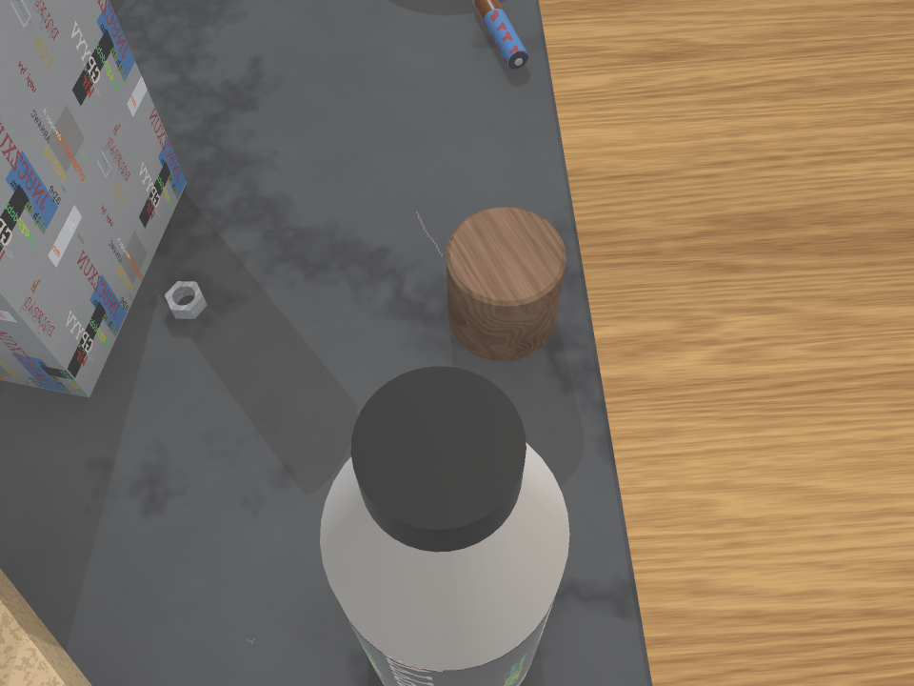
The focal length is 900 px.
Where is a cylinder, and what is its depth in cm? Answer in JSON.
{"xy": [504, 282], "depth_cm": 30.3}
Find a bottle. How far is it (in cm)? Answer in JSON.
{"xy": [445, 534], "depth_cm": 14.9}
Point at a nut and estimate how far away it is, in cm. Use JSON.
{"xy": [181, 292], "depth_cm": 34.9}
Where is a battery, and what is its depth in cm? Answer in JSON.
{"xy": [502, 32], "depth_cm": 40.6}
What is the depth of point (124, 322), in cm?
34.6
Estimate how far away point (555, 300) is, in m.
0.316
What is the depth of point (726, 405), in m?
1.210
